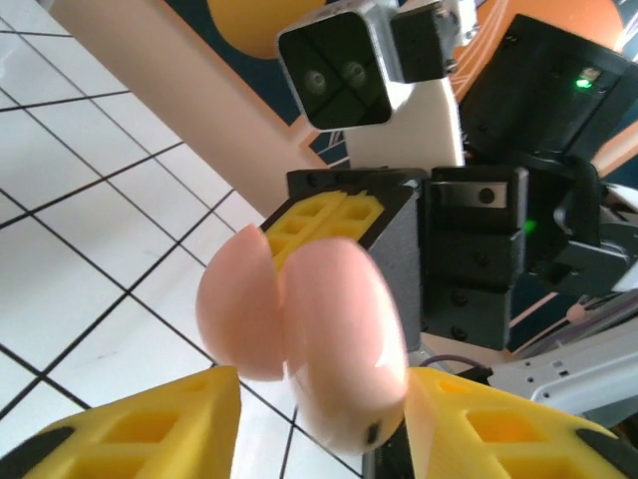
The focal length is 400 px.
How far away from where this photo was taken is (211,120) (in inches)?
25.07

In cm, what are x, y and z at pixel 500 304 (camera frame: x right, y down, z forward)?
(6.7, 2.3, 14.2)

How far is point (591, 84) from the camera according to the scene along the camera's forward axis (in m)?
0.181

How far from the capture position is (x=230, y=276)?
0.096m

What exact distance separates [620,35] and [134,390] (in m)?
0.717

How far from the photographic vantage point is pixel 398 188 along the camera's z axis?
0.448 feet

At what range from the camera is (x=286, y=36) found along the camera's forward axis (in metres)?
0.143

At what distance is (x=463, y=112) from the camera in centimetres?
21.3

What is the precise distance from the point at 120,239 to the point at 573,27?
62.2 cm

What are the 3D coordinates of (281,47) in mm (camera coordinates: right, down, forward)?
(-13, -72, 146)

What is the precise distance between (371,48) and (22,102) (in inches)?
16.33

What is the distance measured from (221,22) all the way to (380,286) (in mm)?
613

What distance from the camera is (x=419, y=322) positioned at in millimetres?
142

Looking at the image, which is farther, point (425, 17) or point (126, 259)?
point (126, 259)

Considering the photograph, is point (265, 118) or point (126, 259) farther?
point (265, 118)

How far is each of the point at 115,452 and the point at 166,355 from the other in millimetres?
296

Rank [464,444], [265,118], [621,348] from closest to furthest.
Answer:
[464,444] < [621,348] < [265,118]

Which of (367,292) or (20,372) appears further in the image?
(20,372)

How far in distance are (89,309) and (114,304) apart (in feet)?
0.071

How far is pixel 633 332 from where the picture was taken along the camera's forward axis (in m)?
0.367

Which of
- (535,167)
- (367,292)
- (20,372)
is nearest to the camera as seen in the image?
(367,292)

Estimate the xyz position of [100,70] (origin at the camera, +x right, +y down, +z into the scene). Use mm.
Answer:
(-298, -235, 536)

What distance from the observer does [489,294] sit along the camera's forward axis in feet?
0.471
